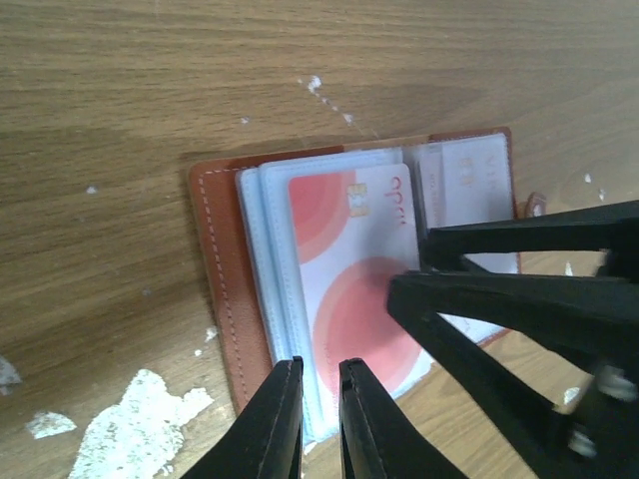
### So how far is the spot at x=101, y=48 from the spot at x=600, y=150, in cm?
28.8 centimetres

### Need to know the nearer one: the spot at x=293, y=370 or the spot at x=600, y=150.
The spot at x=293, y=370

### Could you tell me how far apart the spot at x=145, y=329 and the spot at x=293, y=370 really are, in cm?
5.3 centimetres

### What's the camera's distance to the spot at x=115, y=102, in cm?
10.8 centimetres

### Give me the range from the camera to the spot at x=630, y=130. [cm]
27.7 centimetres

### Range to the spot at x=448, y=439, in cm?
18.7 centimetres

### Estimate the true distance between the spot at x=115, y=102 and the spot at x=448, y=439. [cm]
19.6 centimetres

